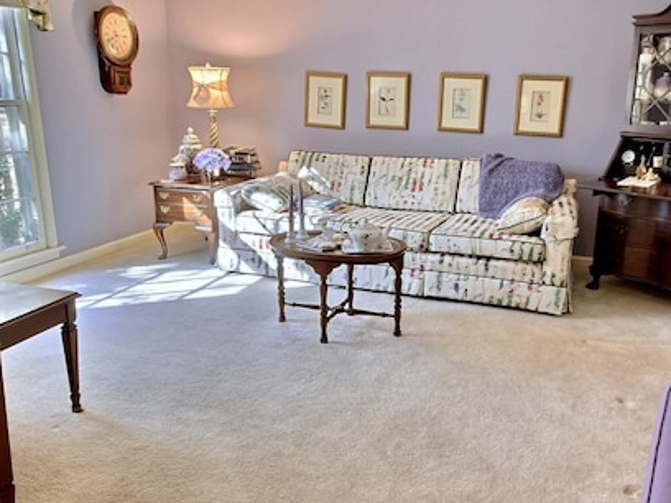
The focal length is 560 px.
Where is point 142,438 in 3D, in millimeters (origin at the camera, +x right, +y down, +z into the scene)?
(-741, 714, 2225)

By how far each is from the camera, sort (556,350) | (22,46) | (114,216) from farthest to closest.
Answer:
(114,216) → (22,46) → (556,350)

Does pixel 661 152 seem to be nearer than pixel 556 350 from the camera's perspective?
No

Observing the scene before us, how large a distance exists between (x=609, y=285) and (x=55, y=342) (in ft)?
11.5

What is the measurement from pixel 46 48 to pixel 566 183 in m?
3.68

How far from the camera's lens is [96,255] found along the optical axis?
14.5ft

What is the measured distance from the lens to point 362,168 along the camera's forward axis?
435 cm

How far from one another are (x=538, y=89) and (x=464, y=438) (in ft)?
9.20

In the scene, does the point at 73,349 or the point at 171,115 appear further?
the point at 171,115

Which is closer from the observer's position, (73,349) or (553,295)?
(73,349)

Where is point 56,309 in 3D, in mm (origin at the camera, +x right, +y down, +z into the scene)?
(-1017, 210, 2095)

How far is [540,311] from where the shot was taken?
3.38 metres

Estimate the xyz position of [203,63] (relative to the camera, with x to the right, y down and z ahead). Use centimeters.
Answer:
(-117, -167, 492)

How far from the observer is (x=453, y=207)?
409cm

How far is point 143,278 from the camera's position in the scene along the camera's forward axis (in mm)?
3957

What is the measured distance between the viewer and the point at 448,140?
4372 millimetres

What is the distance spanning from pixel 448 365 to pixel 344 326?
683 mm

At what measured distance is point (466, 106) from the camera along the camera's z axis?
4234 mm

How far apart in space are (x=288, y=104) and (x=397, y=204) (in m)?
1.36

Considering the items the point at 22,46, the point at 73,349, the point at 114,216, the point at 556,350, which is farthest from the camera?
the point at 114,216

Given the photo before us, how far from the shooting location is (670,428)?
59.8 inches

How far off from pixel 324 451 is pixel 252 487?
1.01 feet

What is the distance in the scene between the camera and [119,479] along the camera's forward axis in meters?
2.01
